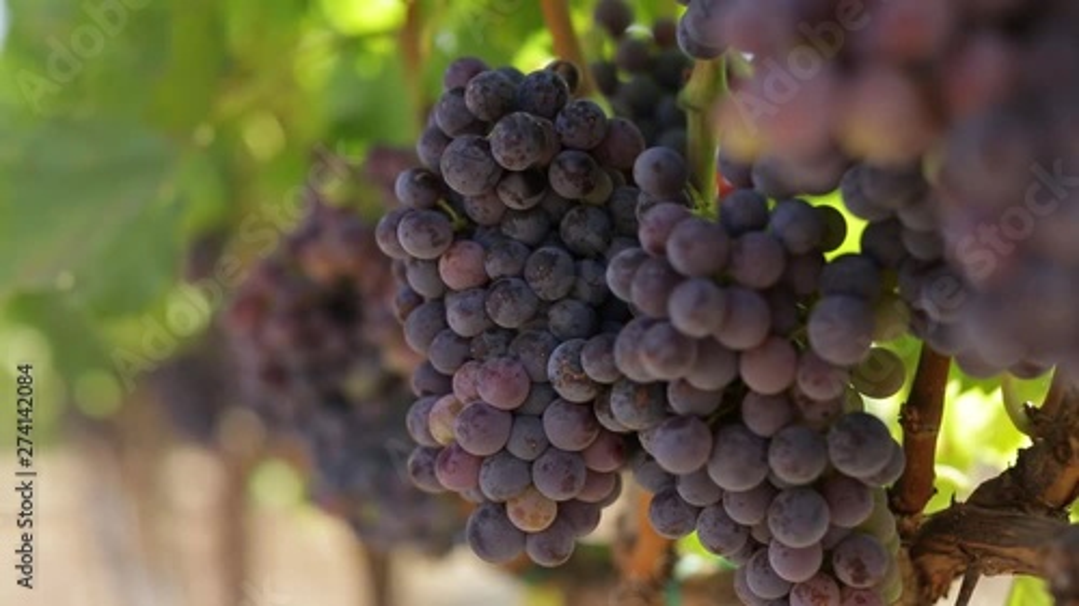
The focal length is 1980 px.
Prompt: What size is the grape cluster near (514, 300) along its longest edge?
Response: 12.2 centimetres

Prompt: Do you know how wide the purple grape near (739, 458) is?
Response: 1.4 centimetres

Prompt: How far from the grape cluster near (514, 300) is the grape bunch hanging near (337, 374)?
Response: 38.4 centimetres

